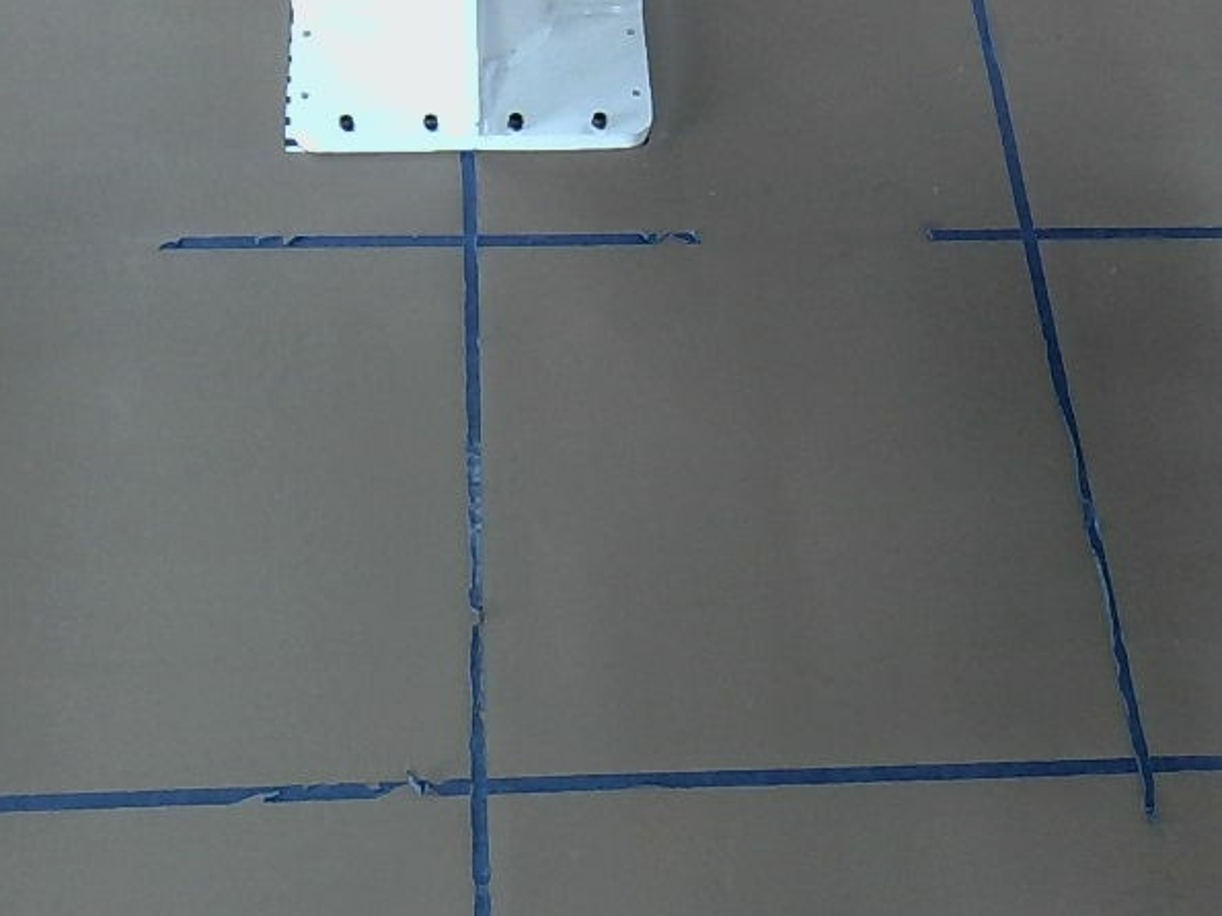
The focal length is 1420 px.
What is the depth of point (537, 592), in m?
0.888
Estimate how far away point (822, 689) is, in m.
0.872
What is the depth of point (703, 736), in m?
0.852
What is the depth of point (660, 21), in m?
1.078
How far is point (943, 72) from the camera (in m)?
1.076
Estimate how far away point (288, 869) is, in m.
0.810
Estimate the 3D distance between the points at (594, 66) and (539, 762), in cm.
53.8
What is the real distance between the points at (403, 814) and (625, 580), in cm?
20.2
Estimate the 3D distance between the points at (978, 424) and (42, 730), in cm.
63.2
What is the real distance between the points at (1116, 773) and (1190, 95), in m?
0.560
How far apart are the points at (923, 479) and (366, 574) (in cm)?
36.8
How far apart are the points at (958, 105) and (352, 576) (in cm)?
58.8
